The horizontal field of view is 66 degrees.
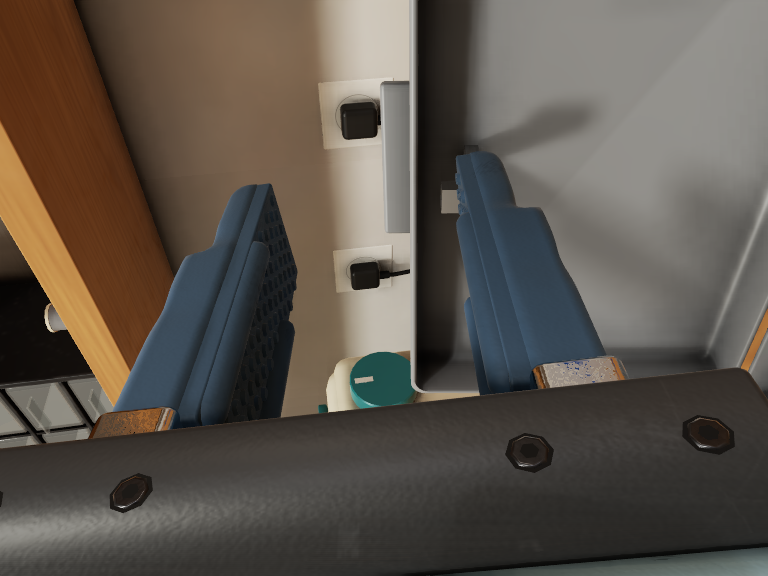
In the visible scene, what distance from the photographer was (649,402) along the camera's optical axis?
2.50 inches

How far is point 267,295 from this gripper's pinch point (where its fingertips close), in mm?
38

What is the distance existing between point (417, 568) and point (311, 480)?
0.014 meters

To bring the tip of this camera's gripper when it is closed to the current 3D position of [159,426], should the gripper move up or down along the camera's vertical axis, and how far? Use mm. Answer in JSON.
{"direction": "down", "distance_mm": 38}

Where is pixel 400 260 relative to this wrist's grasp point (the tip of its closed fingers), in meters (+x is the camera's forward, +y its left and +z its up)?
(0.679, -0.027, 0.020)

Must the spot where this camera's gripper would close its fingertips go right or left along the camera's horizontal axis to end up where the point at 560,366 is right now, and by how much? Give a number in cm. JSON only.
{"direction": "right", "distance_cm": 2.7}

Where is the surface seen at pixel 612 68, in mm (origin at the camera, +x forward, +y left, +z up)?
(238, -92, 89)

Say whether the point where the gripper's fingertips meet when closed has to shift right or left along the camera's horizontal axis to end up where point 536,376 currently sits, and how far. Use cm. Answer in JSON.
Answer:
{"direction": "right", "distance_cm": 2.4}

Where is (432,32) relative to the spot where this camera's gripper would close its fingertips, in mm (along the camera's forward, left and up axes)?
(79, -22, 82)

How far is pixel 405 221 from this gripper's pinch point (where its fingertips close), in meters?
0.121

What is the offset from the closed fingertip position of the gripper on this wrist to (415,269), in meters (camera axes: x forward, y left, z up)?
(0.116, -0.018, -0.010)

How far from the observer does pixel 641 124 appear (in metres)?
0.252

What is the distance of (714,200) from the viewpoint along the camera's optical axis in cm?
27.2

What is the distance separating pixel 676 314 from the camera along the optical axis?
1.022 ft

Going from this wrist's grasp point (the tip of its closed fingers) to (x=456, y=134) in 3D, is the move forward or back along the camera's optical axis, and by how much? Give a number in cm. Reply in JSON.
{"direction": "forward", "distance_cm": 10.4}

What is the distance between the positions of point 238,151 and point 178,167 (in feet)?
0.235

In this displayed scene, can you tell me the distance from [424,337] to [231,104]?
421 millimetres

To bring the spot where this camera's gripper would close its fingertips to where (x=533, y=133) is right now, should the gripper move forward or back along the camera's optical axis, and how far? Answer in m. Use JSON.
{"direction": "forward", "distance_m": 0.103}

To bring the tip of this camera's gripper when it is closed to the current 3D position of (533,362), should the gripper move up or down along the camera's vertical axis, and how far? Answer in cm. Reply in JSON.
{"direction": "down", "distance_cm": 2.9}

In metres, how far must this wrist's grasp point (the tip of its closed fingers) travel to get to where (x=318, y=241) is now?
0.638
